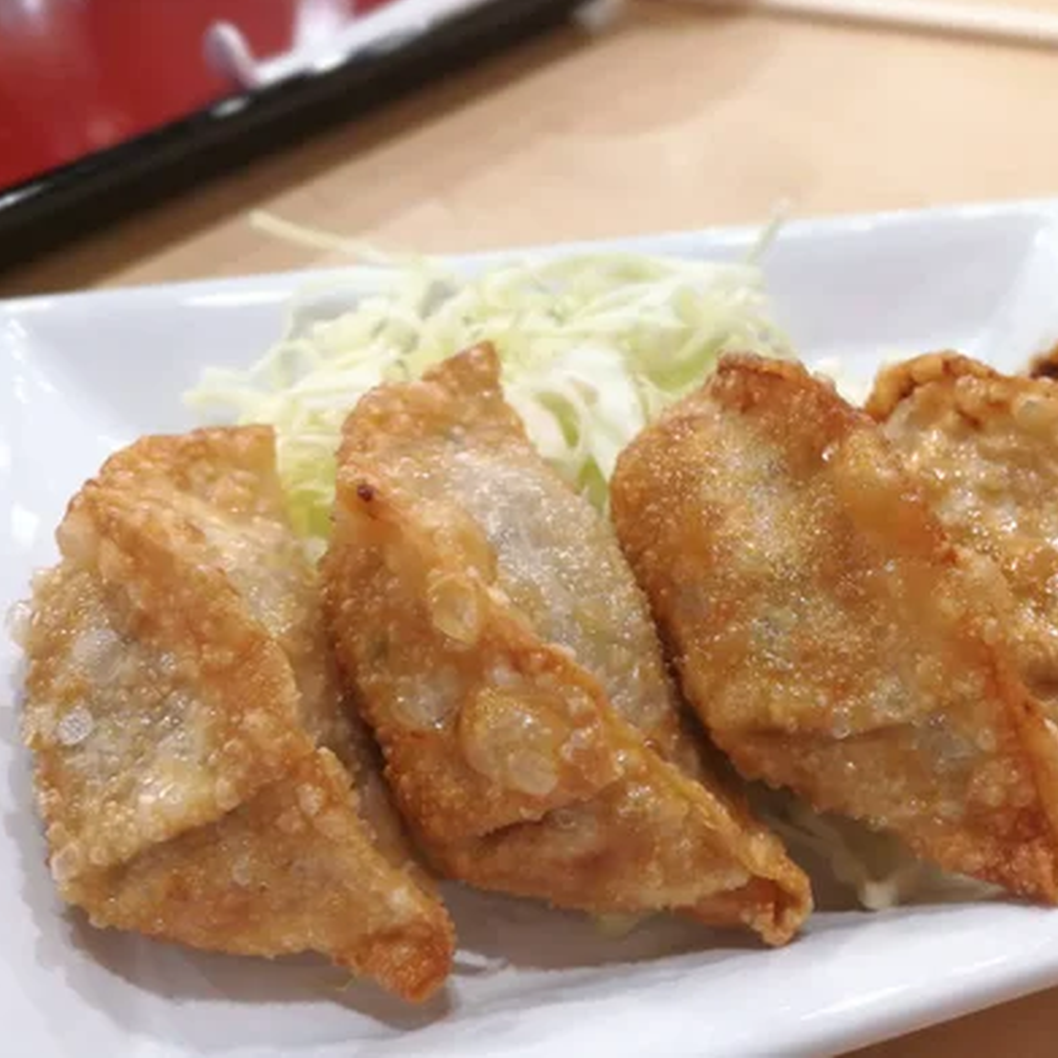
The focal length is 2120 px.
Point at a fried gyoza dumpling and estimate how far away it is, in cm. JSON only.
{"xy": [523, 675], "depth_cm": 23.5}
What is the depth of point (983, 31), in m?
0.483
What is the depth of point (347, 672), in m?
0.248
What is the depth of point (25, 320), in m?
0.288
